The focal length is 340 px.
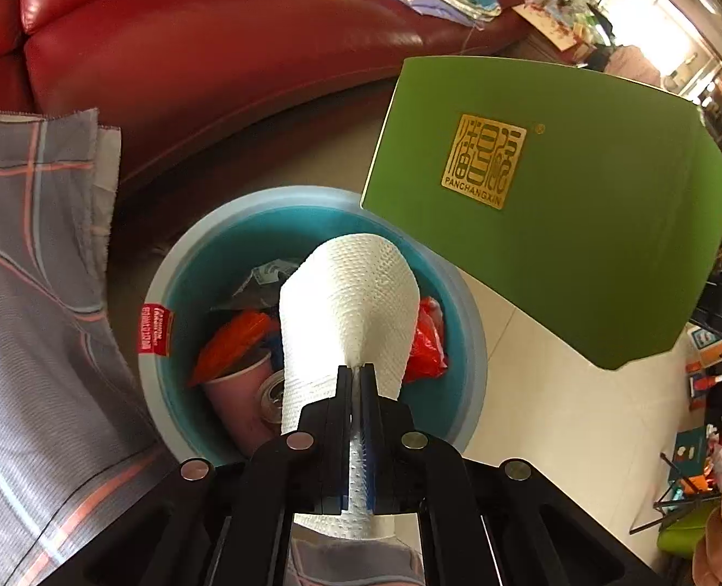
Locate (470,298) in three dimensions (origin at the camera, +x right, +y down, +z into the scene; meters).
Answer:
(0.083, 0.004, 0.247)

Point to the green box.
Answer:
(551,211)

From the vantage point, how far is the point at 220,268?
0.23 m

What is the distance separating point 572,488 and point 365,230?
0.95m

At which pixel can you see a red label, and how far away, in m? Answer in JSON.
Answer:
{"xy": [155, 329], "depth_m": 0.169}

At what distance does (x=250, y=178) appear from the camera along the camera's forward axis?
1.883ft

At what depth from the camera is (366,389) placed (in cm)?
10.4

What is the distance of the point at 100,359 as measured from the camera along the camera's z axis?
209mm

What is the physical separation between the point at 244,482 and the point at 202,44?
485 millimetres

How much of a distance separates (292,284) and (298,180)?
671 mm

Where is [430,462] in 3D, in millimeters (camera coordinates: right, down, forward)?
(16, 39, 70)

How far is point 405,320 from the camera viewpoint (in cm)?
15.5

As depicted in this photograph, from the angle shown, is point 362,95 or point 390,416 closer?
point 390,416

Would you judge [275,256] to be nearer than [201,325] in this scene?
No

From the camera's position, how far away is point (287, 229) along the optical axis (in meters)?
0.25

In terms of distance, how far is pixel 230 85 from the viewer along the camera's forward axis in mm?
338

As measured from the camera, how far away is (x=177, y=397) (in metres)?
0.18

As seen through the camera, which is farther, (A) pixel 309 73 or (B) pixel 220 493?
(A) pixel 309 73

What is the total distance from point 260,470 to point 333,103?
635 mm
